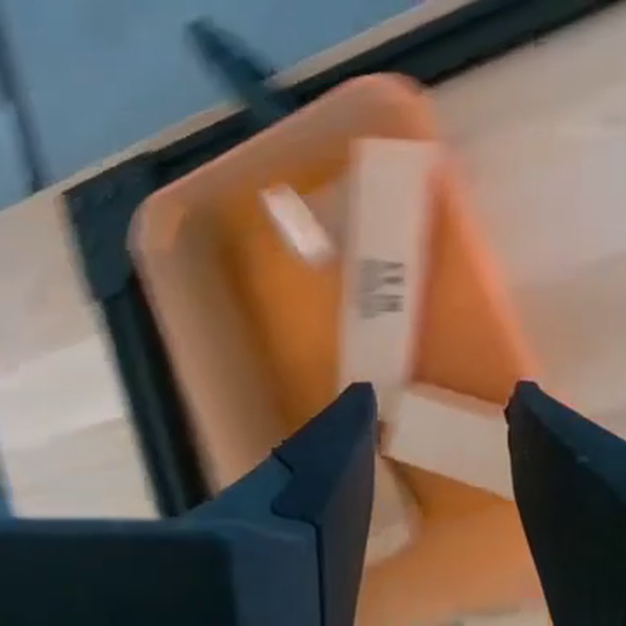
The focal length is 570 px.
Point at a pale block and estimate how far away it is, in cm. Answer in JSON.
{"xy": [447, 428], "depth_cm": 21.3}
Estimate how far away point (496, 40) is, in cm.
24.7
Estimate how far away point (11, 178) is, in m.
1.354
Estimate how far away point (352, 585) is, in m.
0.087
